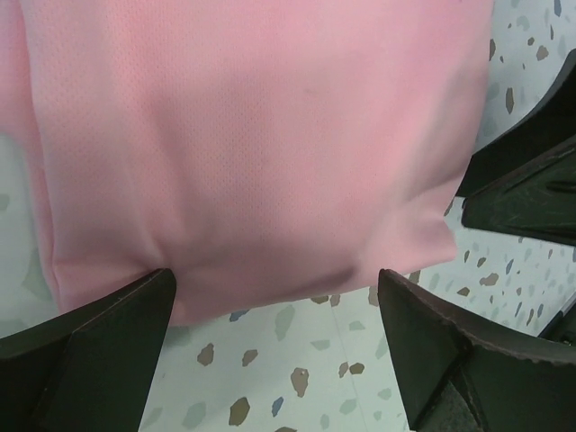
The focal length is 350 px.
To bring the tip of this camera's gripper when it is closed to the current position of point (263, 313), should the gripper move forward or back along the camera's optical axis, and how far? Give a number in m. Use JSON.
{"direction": "forward", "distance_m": 0.036}

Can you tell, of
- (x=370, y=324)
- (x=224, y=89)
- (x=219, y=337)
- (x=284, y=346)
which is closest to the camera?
(x=224, y=89)

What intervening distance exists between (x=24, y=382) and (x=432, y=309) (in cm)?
9.5

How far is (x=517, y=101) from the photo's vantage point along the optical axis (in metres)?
0.287

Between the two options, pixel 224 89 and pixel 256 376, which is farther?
pixel 256 376

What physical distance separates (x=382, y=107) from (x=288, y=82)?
48 mm

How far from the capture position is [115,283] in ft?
0.423

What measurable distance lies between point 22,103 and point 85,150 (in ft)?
0.079

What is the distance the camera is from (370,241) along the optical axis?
0.546ft

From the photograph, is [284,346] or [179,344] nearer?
[179,344]

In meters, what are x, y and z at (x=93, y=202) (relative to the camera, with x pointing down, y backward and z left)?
(-0.006, -0.115, 0.066)

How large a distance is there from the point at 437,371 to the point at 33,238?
140 mm

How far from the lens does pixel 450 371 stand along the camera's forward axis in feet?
0.272

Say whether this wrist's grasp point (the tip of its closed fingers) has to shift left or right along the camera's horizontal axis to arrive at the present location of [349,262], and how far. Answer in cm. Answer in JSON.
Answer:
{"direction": "right", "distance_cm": 3.4}

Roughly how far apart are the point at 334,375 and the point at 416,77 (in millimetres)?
178

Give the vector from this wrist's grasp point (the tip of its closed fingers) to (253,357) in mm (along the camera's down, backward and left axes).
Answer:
(49, -37, 13)

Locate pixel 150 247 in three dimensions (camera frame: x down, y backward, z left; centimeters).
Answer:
(1.1, -13.0, 5.3)

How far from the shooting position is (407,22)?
0.156 m

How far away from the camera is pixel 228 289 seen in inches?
5.79

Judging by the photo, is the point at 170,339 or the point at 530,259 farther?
the point at 530,259

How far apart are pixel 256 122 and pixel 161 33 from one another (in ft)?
0.137

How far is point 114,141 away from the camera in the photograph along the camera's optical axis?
0.371 feet

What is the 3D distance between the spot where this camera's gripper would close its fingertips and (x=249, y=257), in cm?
1.4

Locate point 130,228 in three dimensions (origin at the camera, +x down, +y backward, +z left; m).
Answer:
(0.003, -0.123, 0.058)

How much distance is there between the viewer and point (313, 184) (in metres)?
0.145

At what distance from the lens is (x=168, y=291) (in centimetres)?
13.9

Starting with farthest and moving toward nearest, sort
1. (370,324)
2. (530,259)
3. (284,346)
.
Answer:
(530,259), (370,324), (284,346)
